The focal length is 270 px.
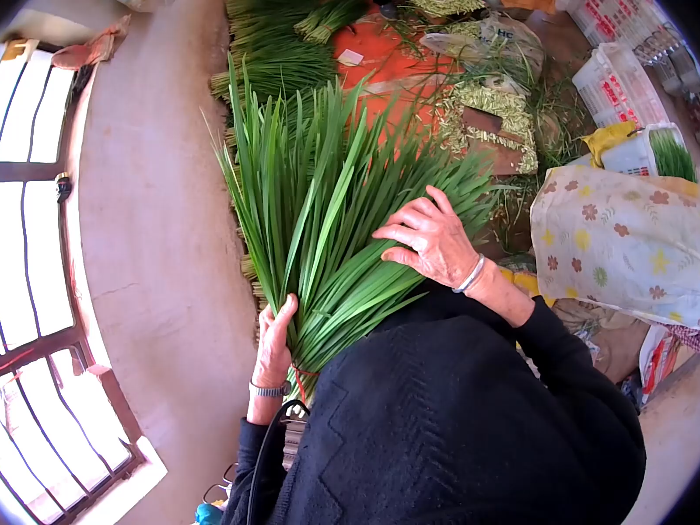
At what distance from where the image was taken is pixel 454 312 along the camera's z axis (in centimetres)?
35.9

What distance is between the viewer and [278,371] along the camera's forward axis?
0.36 metres

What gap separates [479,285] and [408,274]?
0.10 metres

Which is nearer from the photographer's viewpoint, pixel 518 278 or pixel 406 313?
pixel 406 313

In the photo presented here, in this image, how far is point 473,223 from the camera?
14.40 inches

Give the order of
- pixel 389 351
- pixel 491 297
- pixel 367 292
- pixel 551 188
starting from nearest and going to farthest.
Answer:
pixel 389 351 → pixel 491 297 → pixel 367 292 → pixel 551 188

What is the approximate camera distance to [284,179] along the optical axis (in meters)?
0.33

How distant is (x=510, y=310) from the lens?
0.30 meters

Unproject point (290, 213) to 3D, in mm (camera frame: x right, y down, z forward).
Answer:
(-77, -64, 338)

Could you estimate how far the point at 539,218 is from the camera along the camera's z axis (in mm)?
763

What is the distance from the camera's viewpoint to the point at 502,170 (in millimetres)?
1005

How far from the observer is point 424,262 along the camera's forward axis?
1.057ft

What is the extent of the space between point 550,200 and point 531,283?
34.9 centimetres

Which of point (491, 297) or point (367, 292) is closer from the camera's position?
point (491, 297)

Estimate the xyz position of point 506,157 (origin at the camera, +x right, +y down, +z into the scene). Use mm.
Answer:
(697, -466, 975)

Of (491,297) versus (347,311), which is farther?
(347,311)

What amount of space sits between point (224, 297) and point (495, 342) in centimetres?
105.0

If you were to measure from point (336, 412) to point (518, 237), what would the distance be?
1.32 meters

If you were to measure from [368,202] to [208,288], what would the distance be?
86.4 centimetres

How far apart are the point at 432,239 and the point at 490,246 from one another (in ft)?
3.53

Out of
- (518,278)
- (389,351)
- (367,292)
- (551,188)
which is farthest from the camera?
(518,278)

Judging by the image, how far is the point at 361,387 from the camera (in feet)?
0.77

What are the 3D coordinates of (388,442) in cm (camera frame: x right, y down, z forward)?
(2.8, 12.8, 15.9)
